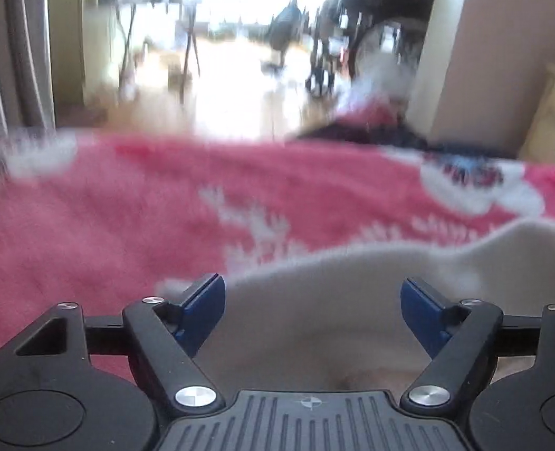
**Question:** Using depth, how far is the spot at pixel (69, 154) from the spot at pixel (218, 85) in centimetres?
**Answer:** 170

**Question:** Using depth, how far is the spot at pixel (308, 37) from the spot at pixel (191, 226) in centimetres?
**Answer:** 187

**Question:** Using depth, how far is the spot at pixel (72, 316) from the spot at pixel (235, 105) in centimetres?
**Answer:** 182

